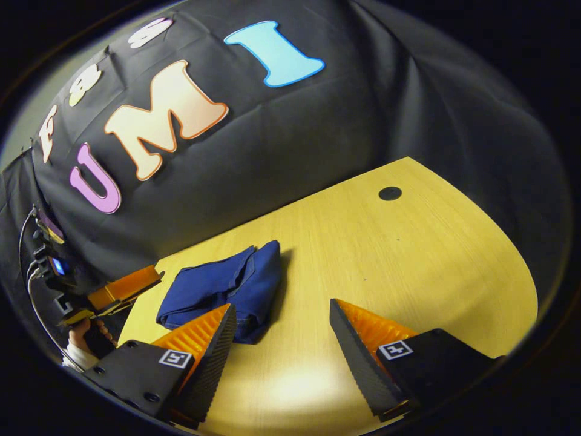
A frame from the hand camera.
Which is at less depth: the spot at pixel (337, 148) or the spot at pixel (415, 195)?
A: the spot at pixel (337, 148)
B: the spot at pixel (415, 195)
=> B: the spot at pixel (415, 195)
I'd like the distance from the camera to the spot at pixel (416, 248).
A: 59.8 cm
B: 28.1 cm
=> B: 28.1 cm
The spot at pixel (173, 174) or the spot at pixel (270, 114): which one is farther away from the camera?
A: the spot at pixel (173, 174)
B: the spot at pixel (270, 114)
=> A: the spot at pixel (173, 174)
